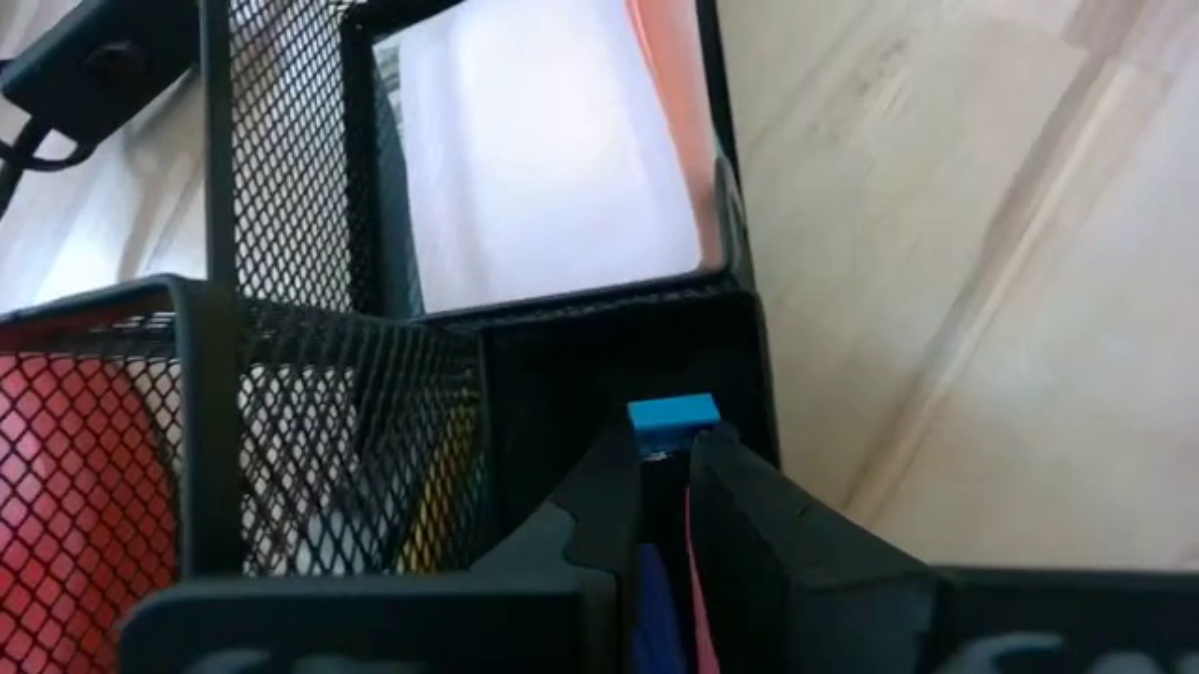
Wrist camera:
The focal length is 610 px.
Can you estimate how long the blue eraser-like block at <667, 420> is (centimetres)? Format: JSON
=> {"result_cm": 1.5}
